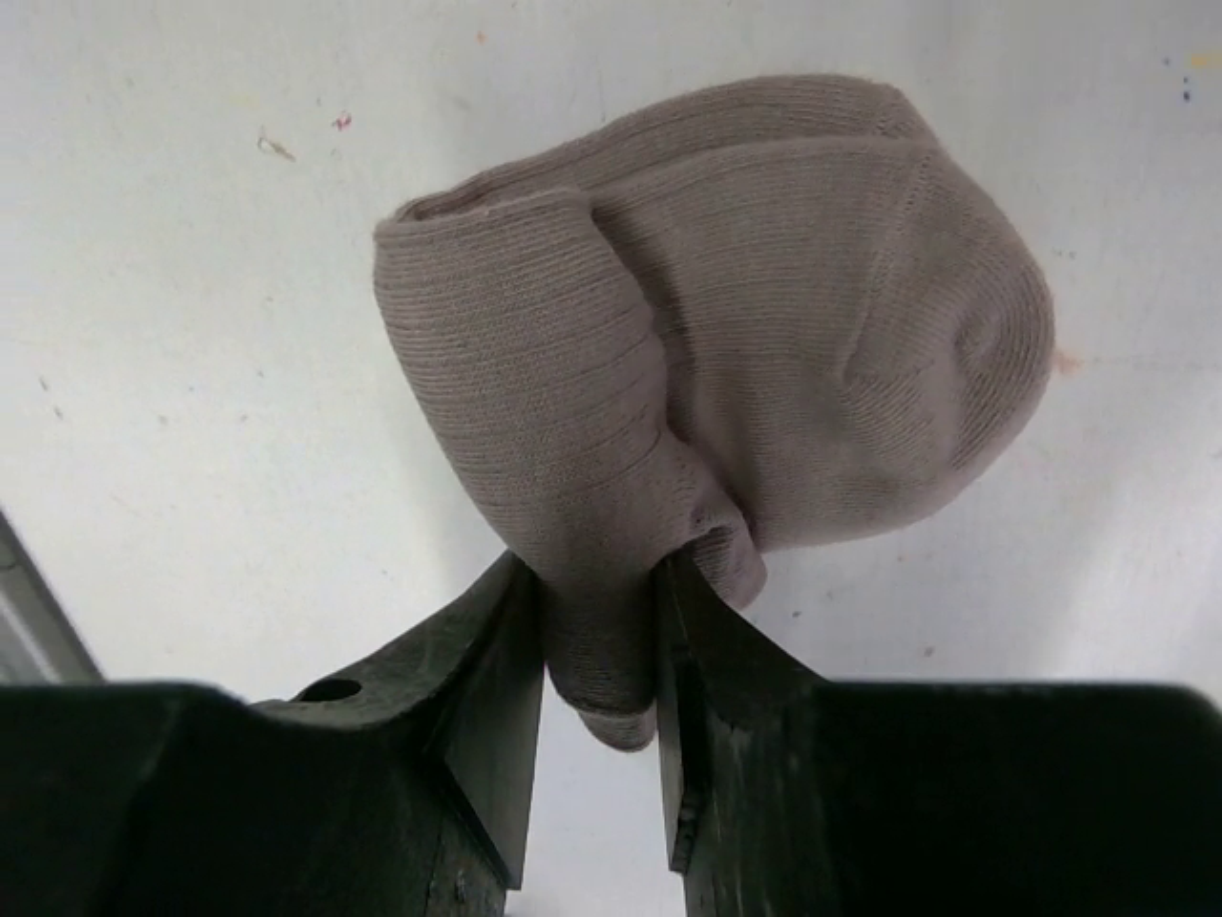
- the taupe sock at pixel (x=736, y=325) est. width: 3.7 inches.
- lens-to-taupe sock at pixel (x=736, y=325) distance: 4.8 inches.
